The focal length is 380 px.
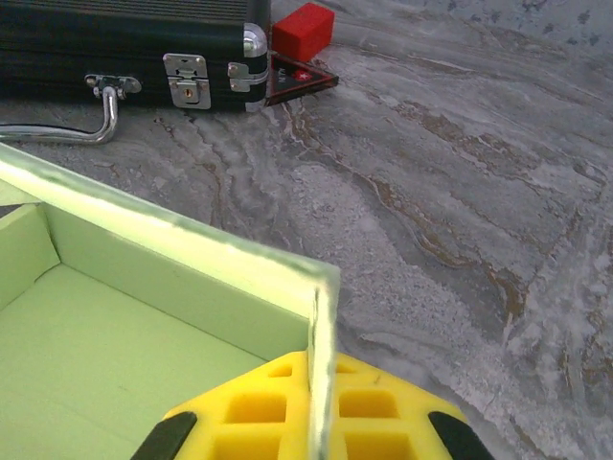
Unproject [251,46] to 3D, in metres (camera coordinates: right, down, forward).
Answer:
(-0.036, -0.118, 0.239)

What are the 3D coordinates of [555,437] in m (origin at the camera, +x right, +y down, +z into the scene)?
(0.118, 0.099, 0.177)

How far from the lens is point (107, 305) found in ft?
0.597

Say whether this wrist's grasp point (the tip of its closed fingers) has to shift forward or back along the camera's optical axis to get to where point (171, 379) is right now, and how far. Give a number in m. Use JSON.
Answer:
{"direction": "forward", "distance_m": 0.074}

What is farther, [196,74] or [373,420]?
[196,74]

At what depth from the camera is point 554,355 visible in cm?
20.1

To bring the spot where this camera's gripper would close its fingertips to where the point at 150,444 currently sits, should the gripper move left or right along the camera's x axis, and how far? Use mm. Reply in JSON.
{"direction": "left", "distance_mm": 25}

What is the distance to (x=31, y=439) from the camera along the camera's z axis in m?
0.150

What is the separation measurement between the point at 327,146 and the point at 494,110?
16.2 cm

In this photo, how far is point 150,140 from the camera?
0.264m

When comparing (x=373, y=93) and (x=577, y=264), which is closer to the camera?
(x=577, y=264)

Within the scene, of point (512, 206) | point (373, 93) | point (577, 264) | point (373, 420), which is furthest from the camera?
point (373, 93)

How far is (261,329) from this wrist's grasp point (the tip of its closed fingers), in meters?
0.069

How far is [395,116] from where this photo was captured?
12.05 inches

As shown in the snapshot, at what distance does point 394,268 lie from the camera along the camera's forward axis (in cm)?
22.3

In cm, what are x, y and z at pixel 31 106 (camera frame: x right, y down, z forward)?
(-20.2, -9.0, 27.0)

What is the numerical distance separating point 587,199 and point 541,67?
18.0 centimetres

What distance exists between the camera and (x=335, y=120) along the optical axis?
29.6 cm

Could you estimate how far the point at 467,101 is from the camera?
0.330 metres

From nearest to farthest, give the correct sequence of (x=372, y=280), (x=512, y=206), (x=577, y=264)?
1. (x=372, y=280)
2. (x=577, y=264)
3. (x=512, y=206)

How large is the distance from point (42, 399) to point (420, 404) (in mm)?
167

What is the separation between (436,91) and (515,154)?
90 mm

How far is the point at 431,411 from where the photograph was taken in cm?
6.3

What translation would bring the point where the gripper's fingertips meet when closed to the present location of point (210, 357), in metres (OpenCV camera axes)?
(-0.047, 0.024, 0.081)

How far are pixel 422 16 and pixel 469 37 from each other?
5.9 centimetres

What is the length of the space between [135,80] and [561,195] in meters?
0.313

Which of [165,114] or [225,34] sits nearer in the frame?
[225,34]
